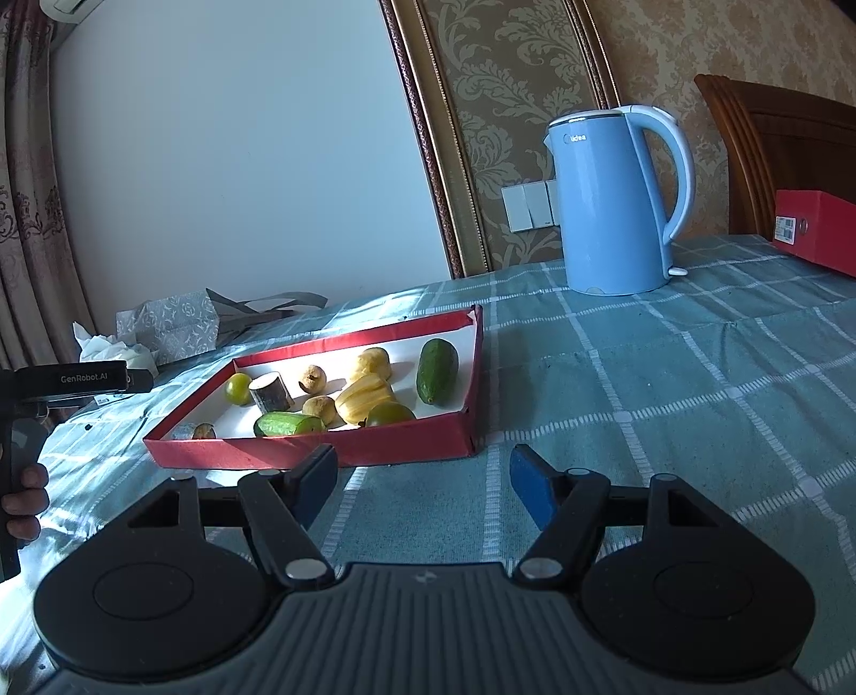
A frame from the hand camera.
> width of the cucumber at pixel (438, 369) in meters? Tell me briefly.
That'd be about 0.032 m.
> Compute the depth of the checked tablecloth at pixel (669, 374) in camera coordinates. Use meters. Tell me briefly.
Maybe 0.264 m.
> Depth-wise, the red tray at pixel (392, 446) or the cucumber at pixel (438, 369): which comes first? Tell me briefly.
The red tray is nearer the lens.
